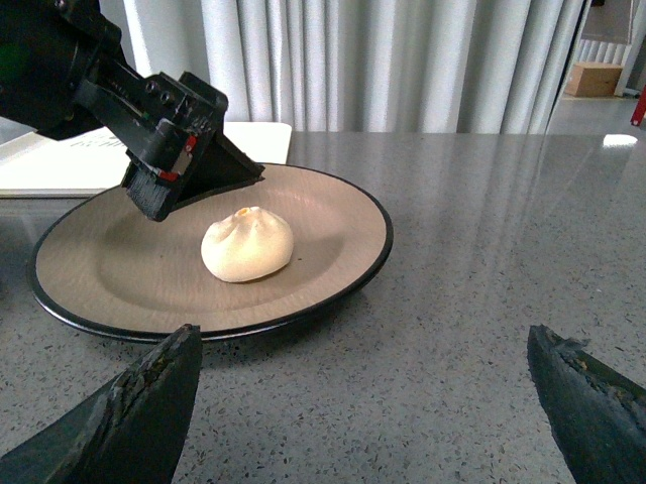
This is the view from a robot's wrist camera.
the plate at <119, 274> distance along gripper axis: 130 mm
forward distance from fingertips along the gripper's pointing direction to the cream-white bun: 130 mm
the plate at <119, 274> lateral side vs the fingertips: left
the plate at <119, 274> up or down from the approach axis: down
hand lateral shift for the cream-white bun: left 53 mm
